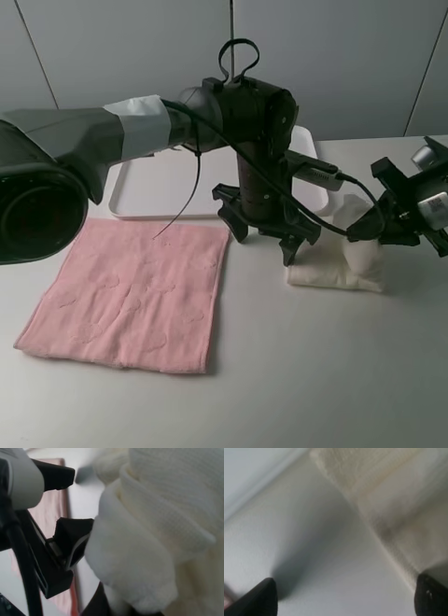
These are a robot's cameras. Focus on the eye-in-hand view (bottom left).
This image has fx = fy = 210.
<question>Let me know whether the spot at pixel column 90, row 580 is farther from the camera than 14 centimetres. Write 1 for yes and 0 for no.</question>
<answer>1</answer>
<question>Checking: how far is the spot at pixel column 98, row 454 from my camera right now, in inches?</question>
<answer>8.6 inches</answer>
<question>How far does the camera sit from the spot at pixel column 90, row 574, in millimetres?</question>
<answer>303 millimetres</answer>
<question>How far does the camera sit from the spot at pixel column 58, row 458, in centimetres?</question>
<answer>26.9 centimetres</answer>
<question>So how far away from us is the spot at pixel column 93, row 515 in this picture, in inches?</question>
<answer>10.2 inches</answer>
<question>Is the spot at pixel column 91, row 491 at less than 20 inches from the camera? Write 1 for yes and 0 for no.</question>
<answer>1</answer>
